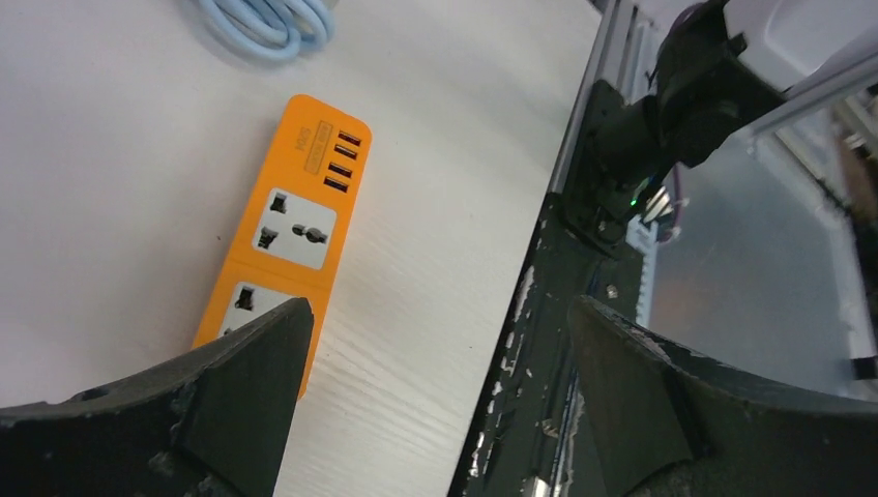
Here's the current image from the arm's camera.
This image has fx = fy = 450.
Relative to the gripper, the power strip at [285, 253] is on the left.
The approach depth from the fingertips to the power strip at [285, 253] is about 5.1 cm.
